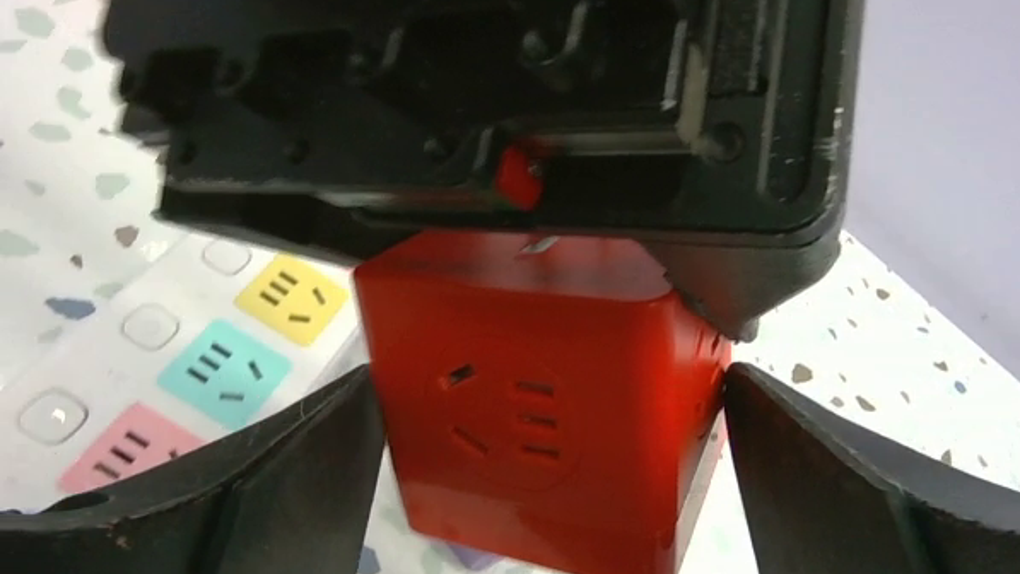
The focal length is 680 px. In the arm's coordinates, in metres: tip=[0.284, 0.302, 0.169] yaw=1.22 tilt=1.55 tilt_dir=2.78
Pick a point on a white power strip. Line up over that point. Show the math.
White power strip: at (226, 332)
Going straight down, the gripper lands at: (369, 572)
Gap right in the image ≈ -0.076 m
Gap up in the image ≈ 0.068 m
Image right, in the arm's axes = (cos(yaw), sin(yaw)) = (cos(1.22), sin(1.22)) = (0.344, 0.939)
Image up, in the arm's axes = (-sin(yaw), cos(yaw)) = (-0.939, 0.344)
Move = gap right × image right + gap up × image up = -0.076 × (0.344, 0.939) + 0.068 × (-0.939, 0.344) = (-0.090, -0.048) m
New position = tip + move = (0.284, 0.302) + (-0.090, -0.048) = (0.194, 0.254) m
Length of the move = √((-0.090)² + (-0.048)²) = 0.102 m
Lined up before moving (within 0.02 m)? 0.102 ≥ 0.02, so no
